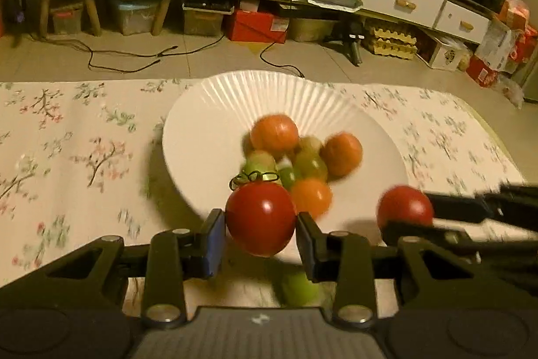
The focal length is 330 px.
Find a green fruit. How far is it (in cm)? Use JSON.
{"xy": [309, 164], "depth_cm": 26.8}
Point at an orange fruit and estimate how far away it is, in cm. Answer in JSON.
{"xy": [341, 153], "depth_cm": 26.9}
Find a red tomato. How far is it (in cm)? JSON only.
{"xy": [261, 214], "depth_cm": 14.3}
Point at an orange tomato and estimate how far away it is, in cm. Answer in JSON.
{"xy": [312, 196], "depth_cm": 22.5}
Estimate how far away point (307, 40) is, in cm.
132.2
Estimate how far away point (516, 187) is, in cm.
17.1
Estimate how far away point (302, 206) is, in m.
0.224
